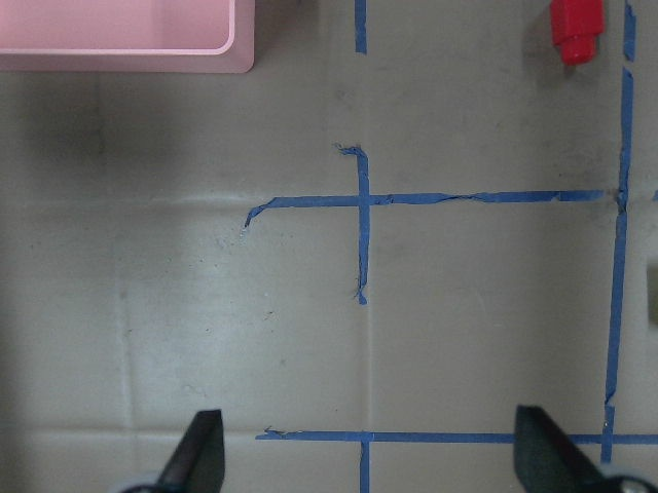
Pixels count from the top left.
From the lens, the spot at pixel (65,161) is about 47.2 centimeters away.
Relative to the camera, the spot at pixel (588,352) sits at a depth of 46.0 centimeters.
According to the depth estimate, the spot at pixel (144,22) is 44.6 centimeters from the camera.
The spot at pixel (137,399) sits 50.0 centimeters from the camera.
